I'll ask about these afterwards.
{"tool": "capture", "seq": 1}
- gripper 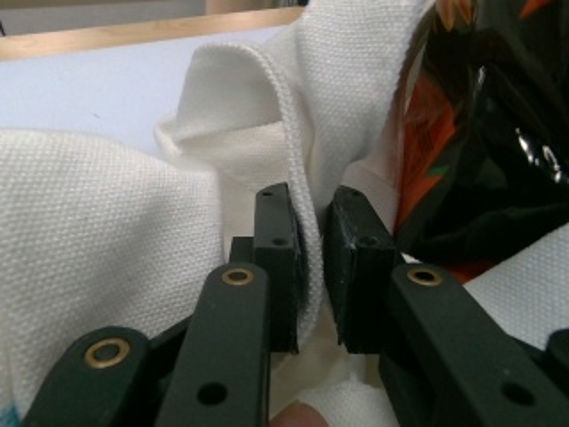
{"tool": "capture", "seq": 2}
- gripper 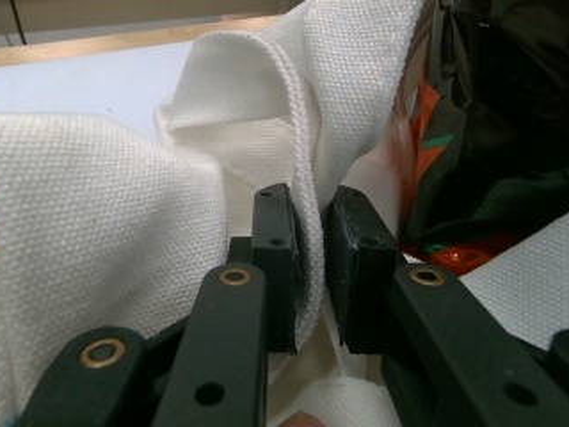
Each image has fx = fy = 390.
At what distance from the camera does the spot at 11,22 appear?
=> Roughly 1132 mm.
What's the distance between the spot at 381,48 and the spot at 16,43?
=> Roughly 1473 mm.
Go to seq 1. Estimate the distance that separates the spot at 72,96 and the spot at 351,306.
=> Roughly 239 mm.
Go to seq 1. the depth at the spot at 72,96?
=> Roughly 241 mm.
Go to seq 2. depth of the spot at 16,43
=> Roughly 1175 mm.
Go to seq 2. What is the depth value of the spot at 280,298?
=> Roughly 77 mm.
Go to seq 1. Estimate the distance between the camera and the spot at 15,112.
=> Roughly 222 mm.
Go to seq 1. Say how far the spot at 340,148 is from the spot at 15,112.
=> Roughly 218 mm.
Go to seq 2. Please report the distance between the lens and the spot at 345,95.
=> Roughly 94 mm.
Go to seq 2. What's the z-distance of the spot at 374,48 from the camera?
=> Roughly 95 mm.
